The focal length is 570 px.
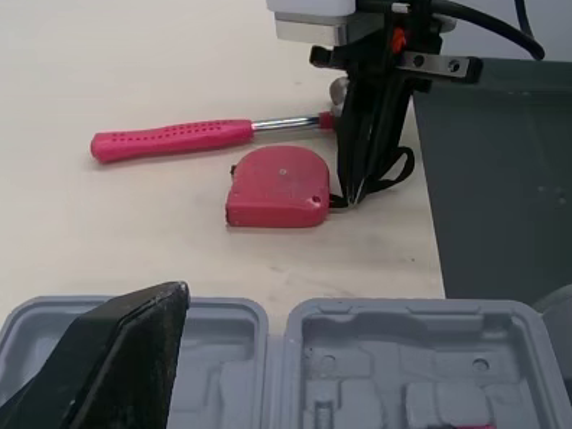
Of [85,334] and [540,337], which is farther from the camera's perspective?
[540,337]

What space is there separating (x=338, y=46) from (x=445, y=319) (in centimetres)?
13.5

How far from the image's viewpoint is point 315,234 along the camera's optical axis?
1.057 feet

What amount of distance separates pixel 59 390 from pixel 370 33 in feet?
0.77

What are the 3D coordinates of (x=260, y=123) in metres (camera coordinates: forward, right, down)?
(0.380, -0.015, -0.059)

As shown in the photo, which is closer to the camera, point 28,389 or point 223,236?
point 28,389

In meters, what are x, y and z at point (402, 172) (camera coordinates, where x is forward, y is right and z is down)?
(0.347, 0.073, -0.026)

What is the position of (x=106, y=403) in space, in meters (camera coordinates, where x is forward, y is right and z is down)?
(0.067, -0.021, 0.022)

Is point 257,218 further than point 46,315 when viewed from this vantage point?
Yes

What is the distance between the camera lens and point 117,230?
1.087 ft

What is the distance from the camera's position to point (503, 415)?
0.747 feet

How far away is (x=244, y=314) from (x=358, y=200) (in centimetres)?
10.4

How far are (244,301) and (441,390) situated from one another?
0.10 metres

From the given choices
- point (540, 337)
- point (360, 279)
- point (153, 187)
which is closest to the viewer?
point (540, 337)

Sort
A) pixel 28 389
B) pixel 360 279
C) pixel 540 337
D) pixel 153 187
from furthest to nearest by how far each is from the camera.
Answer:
pixel 153 187 > pixel 360 279 > pixel 540 337 > pixel 28 389

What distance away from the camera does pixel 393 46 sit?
266mm

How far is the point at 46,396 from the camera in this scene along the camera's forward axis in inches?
2.51

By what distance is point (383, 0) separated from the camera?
0.25 metres

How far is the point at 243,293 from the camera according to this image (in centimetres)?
29.5

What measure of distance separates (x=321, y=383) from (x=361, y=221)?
115 mm

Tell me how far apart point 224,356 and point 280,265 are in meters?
0.07

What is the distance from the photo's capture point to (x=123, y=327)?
75 mm

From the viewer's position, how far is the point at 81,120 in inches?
16.03
